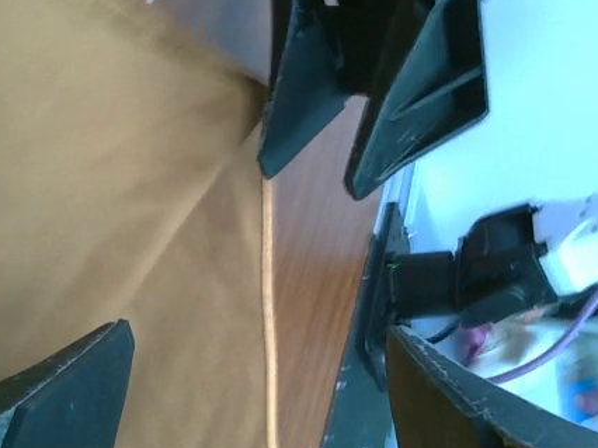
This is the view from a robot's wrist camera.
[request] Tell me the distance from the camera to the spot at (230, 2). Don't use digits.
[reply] thirty-one centimetres
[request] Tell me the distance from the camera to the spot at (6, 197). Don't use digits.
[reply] sixteen centimetres
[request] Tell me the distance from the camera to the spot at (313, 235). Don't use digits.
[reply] thirty-nine centimetres
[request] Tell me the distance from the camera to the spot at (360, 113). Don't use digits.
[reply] fifty-three centimetres
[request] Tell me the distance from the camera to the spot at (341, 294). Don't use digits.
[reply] forty-three centimetres
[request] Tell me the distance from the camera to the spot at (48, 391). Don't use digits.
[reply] nine centimetres
